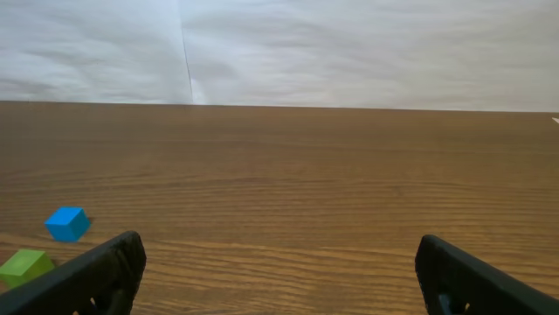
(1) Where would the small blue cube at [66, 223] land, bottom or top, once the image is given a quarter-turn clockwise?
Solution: top
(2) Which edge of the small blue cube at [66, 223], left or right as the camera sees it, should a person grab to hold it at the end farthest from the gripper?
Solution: left
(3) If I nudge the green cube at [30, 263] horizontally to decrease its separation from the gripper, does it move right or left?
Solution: right
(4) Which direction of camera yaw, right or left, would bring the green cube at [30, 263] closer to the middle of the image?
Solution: left
